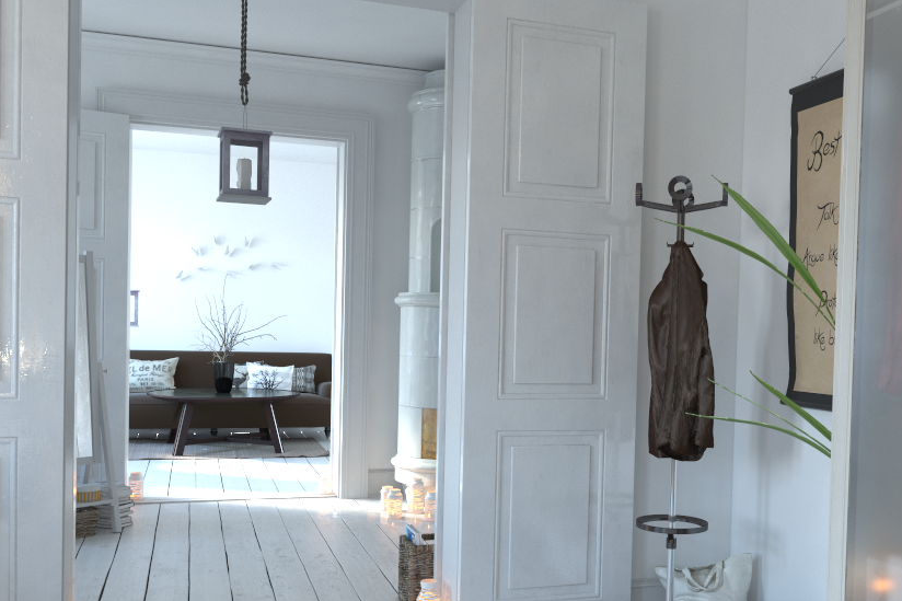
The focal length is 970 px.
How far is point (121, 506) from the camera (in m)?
5.29
